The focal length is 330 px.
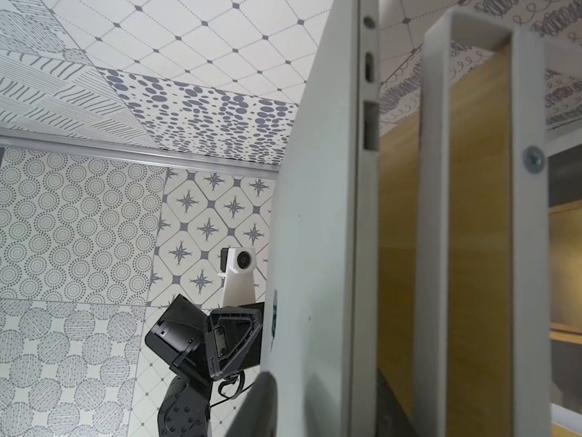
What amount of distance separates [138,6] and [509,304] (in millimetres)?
341

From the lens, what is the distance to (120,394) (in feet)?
2.522

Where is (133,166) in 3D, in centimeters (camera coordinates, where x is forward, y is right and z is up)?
(81.0, -37.4, 11.9)

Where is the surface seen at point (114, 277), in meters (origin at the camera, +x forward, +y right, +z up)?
(0.783, -0.398, -0.123)

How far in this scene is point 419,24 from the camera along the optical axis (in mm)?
260

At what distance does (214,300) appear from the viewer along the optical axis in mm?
818

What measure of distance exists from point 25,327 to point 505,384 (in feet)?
3.016

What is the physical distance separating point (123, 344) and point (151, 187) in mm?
336

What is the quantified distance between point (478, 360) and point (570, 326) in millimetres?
153

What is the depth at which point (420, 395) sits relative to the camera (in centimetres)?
8.6

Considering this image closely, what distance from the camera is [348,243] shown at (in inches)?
3.11

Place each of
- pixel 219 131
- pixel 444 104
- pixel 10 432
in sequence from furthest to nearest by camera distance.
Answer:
pixel 10 432
pixel 219 131
pixel 444 104

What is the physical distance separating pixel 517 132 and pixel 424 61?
34mm

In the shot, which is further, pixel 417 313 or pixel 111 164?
pixel 111 164

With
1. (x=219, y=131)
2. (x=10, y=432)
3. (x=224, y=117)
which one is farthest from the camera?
(x=10, y=432)

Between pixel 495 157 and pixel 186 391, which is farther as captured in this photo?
pixel 186 391

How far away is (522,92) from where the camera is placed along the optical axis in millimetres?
93

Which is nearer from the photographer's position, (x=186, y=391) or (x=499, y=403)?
(x=499, y=403)

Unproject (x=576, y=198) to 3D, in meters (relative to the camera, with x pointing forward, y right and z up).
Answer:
(0.196, 0.183, 0.012)

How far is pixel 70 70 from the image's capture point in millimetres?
432

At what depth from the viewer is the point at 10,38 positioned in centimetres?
37.2

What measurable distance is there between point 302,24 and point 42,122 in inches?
25.07

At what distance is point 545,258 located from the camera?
0.288 ft
